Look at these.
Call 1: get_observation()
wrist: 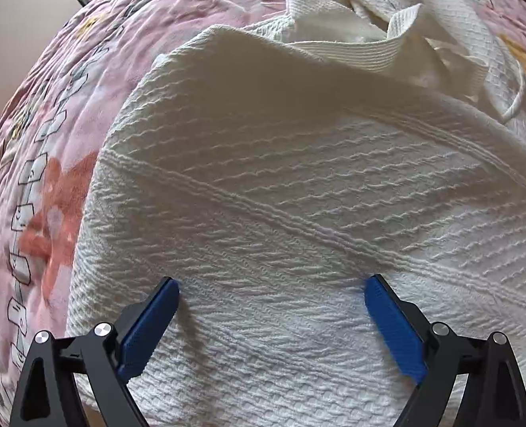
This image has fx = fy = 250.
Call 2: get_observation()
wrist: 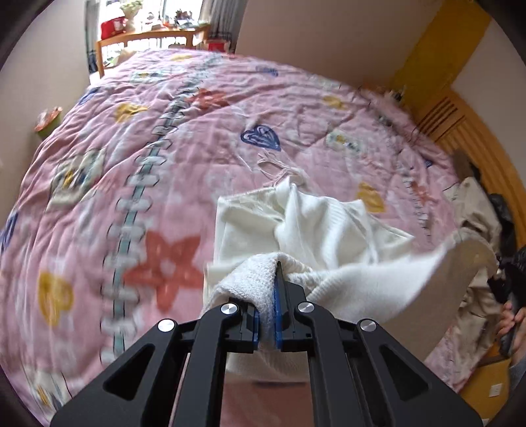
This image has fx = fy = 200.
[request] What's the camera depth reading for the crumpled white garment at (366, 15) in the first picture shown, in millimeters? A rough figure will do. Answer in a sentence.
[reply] Looking through the camera, the crumpled white garment at (366, 15) in the first picture shown is about 137 mm away.
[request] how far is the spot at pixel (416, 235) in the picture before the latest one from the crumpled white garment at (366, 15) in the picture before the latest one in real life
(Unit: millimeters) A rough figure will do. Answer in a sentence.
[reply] From the crumpled white garment at (366, 15) in the picture before the latest one to the spot at pixel (416, 235) in the picture before the latest one it is 176 mm.
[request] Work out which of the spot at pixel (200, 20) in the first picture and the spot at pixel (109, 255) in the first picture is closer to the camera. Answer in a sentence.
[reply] Of the spot at pixel (200, 20) in the first picture and the spot at pixel (109, 255) in the first picture, the shallower in depth is the spot at pixel (109, 255) in the first picture.
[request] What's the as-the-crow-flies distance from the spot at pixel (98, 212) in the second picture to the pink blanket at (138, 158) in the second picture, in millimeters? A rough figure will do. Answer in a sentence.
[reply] The segment joining the spot at pixel (98, 212) in the second picture and the pink blanket at (138, 158) in the second picture has a length of 164 mm.
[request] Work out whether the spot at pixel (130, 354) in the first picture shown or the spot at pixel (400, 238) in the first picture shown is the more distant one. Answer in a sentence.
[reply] Looking at the spot at pixel (130, 354) in the first picture shown and the spot at pixel (400, 238) in the first picture shown, the one further back is the spot at pixel (400, 238) in the first picture shown.
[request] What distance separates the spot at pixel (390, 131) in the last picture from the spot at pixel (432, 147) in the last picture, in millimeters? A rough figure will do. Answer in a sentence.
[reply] Taking depth into account, the spot at pixel (390, 131) in the last picture and the spot at pixel (432, 147) in the last picture are 261 mm apart.
